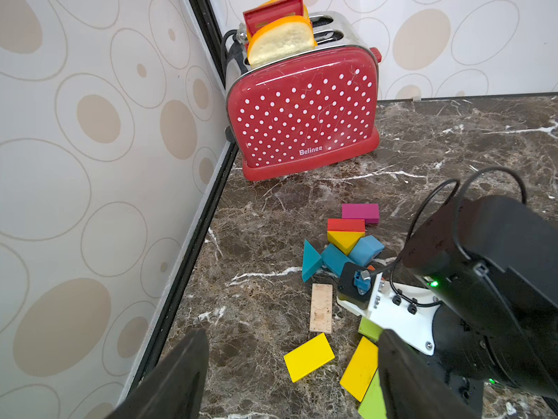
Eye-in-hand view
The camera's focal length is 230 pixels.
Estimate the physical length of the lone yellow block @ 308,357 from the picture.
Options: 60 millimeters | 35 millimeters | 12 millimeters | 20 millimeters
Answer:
60 millimeters
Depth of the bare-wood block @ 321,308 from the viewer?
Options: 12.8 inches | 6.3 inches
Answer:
12.8 inches
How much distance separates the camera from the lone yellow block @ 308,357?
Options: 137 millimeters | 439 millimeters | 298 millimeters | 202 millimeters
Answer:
298 millimeters
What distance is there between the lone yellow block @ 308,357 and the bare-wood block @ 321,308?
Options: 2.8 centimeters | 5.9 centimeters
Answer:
5.9 centimeters
